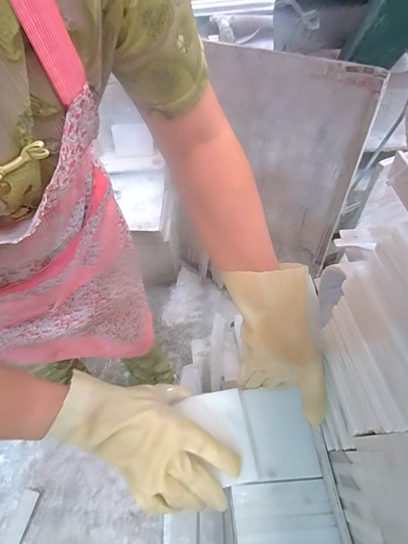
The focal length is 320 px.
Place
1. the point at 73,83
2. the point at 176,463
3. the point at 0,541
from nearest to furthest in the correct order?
the point at 73,83
the point at 176,463
the point at 0,541

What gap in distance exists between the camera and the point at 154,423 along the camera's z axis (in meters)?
0.329

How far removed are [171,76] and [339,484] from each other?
0.395 meters

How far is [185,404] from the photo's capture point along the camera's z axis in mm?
391

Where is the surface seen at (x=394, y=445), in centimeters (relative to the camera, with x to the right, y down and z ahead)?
(12.5, 11.4, 21.2)

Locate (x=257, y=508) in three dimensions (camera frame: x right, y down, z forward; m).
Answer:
(0.055, 0.245, 0.334)

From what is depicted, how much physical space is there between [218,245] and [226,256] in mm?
13

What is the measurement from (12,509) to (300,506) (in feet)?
1.864

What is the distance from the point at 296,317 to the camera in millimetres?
317

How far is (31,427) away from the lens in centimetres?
27.7

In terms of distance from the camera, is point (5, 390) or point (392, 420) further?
point (5, 390)

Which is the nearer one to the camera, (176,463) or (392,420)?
(392,420)

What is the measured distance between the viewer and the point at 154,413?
0.336m

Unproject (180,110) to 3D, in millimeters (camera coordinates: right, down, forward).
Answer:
(-19, -130, 261)

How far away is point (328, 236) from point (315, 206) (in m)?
0.078

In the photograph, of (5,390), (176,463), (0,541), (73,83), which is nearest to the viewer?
(73,83)

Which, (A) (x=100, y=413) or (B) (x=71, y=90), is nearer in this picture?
(B) (x=71, y=90)

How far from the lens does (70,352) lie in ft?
2.165

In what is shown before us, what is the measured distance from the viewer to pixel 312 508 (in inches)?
13.10

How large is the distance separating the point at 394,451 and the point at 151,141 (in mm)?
1062

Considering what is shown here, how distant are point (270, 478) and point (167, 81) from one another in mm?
393

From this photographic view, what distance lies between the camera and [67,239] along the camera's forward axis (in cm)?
41.6

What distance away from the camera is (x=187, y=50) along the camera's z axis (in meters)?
0.232
